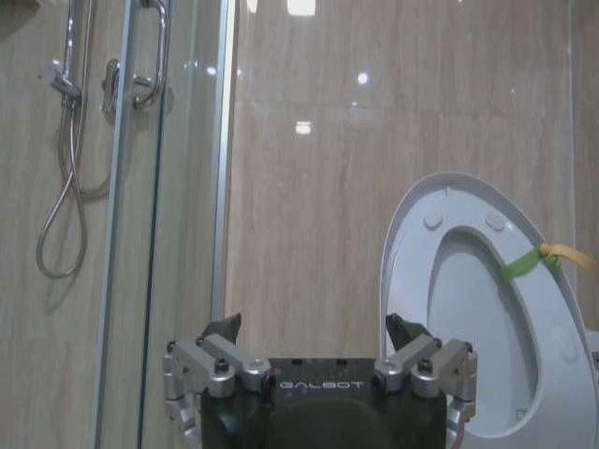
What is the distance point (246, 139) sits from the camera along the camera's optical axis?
3.167ft

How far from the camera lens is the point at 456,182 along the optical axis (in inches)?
27.30

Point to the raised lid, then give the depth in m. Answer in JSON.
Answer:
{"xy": [467, 310], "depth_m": 0.637}

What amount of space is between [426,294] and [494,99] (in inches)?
25.19

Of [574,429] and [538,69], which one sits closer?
[574,429]

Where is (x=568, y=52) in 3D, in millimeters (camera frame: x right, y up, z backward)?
(847, 415, -944)

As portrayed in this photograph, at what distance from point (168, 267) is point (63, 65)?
716 millimetres

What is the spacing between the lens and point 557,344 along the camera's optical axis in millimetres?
553

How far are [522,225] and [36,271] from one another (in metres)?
1.309

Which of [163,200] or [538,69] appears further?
[538,69]

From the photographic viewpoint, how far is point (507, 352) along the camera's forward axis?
1.991 ft

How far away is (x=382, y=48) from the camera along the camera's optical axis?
0.967 meters

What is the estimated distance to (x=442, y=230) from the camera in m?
0.641

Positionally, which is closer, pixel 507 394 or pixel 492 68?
pixel 507 394

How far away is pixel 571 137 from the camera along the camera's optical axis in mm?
929

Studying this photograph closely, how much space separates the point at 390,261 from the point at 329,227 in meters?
0.329

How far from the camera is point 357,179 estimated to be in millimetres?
943

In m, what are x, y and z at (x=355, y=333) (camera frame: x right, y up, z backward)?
(0.165, -0.237, -0.910)
